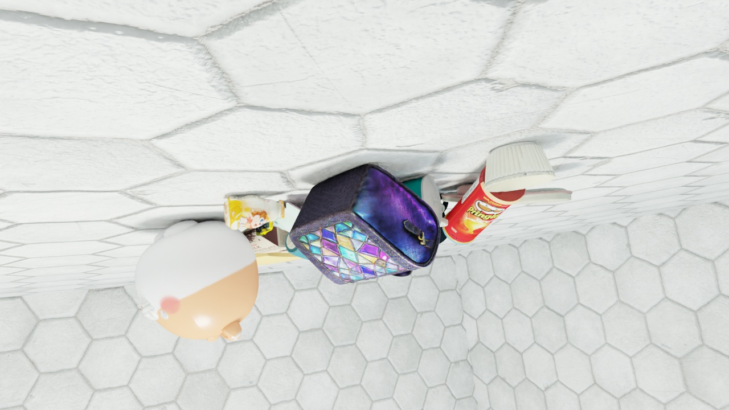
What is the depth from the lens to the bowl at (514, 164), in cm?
87.5
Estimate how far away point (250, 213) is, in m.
0.936
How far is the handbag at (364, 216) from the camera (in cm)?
91.5
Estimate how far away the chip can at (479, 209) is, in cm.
103.1
